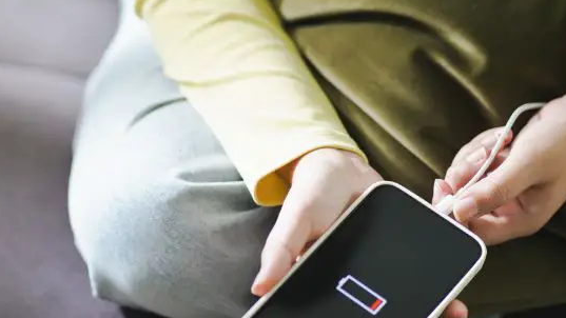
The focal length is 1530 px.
Relative to the camera, is the smartphone farther off than point (98, 298)?
nope

Checking: how far is the cuff of sleeve located at (280, 158) from my camera right now? (in cm)
about 92 centimetres

Give me the depth of point (348, 38). (in cm)
about 97 centimetres

Under 62 centimetres from the camera, point (222, 77)?
nope

Give the depth of point (560, 148) relative to the camera. (in cm)
about 91 centimetres

